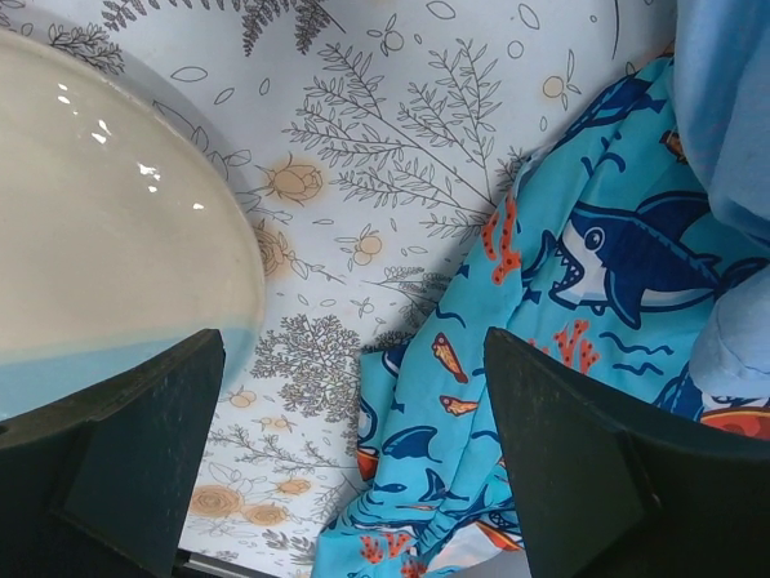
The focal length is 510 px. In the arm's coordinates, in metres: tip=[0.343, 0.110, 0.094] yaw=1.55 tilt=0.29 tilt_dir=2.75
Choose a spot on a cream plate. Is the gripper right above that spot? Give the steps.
Cream plate: pixel (101, 243)
Going straight down, the gripper lands at: (334, 211)
Gap right in the picture ≈ -0.098 m
Gap up in the picture ≈ -0.008 m
Picture right, in the arm's axes = (cos(yaw), sin(yaw)) = (cos(1.55), sin(1.55)) = (0.021, 1.000)
Picture up, in the arm's axes = (-sin(yaw), cos(yaw)) = (-1.000, 0.021)
Move = gap right × picture right + gap up × picture up = -0.098 × (0.021, 1.000) + (-0.008) × (-1.000, 0.021) = (0.006, -0.098) m
New position = tip + move = (0.343, 0.110) + (0.006, -0.098) = (0.349, 0.012) m
Length of the move = √(0.006² + (-0.098)²) = 0.098 m
Lined up (within 0.02 m)? 0.098 ≥ 0.02, so no
